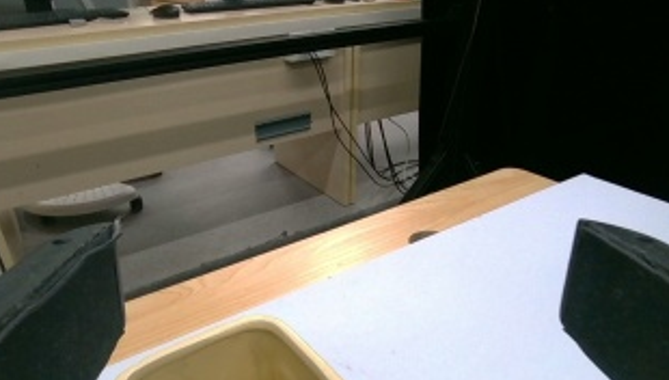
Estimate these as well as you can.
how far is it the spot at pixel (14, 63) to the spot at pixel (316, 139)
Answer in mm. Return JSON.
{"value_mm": 1127}

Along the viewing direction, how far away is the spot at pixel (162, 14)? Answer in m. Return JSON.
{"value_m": 1.338}

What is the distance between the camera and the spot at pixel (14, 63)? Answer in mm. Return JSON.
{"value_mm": 1033}

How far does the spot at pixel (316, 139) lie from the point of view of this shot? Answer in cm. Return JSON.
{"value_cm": 193.9}

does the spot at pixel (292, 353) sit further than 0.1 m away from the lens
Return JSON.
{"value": true}

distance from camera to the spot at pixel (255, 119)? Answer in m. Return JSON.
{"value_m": 1.541}

